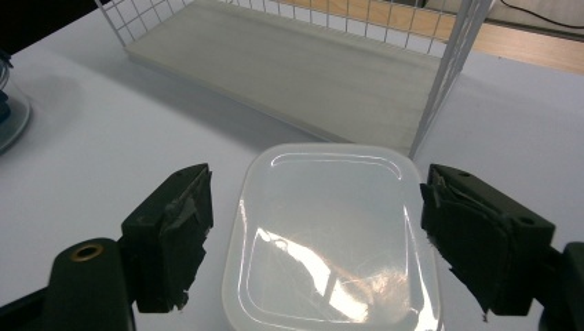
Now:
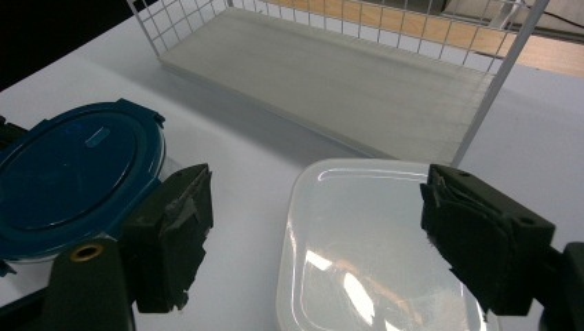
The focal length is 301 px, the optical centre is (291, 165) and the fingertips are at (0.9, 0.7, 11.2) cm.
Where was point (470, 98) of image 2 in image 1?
[432, 85]
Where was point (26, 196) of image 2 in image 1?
out of view
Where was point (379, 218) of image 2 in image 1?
[331, 201]
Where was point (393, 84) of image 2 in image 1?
[358, 72]
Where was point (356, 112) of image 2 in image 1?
[320, 100]
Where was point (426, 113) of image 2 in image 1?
[390, 100]
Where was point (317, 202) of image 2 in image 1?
[269, 187]
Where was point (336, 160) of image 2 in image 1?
[293, 145]
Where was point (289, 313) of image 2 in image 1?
[235, 297]
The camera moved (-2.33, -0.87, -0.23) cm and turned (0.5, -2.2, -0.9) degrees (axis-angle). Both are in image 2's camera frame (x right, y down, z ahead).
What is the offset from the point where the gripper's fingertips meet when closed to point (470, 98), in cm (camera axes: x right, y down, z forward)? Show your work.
Match in image 1: (432, 85)
Lens distortion: small
Corrected for the turn = (432, 85) rotated by (-0.5, 2.2, 0.9) degrees = (447, 89)
Disparity in x = 447 − 470 = -23 px
Pixels from centre = 447 − 291 = 156 px
Depth = (focal length × move right − pixels from centre × move ahead) ÷ disparity = (301 × (-2.33) − 156 × (-0.23)) ÷ (-23) = (-701.33 − (-35.88)) ÷ (-23) = -665.45 ÷ (-23) = 28.9 cm
Right of the camera ≈ 17.4 cm
Down from the camera ≈ -6.5 cm
Offset = (right, down, depth) − fingertips = (17.4, -6.5, 28.9) − (0.9, 0.7, 11.2) = (16.5, -7.2, 17.7) cm
Would the fingertips close on that exact spot? no
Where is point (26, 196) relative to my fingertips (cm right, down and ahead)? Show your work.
Match in image 1: out of view, so can't triangulate
Depth by eye ≈ 21.9 cm
Right of the camera ≈ -19.5 cm
Down from the camera ≈ 2.3 cm
Offset = (right, down, depth) − fingertips = (-19.5, 2.3, 21.9) − (0.9, 0.7, 11.2) = (-20.4, 1.6, 10.7) cm
Would the fingertips close on that exact spot? no
